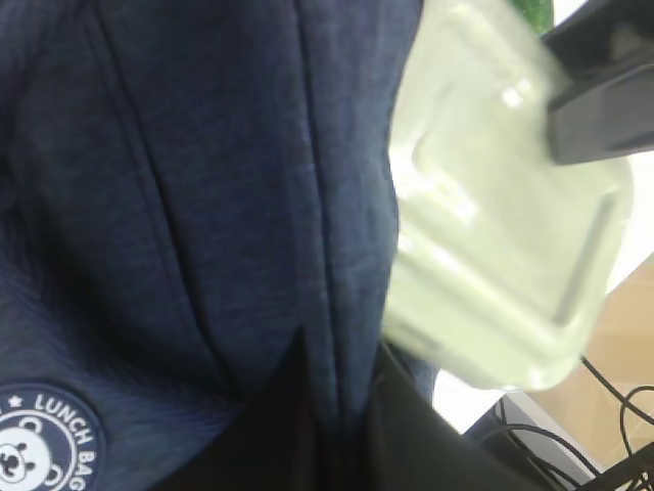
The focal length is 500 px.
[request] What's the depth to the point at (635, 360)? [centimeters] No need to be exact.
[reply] Somewhere near 145 cm.
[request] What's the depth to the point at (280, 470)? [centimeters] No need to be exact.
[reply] Somewhere near 6 cm.
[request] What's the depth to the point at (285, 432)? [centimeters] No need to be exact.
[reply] Somewhere near 7 cm.
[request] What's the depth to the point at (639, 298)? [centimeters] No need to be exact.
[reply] Somewhere near 145 cm.
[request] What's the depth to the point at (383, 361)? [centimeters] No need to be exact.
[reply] Somewhere near 10 cm.
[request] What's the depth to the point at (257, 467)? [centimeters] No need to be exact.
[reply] Somewhere near 7 cm.
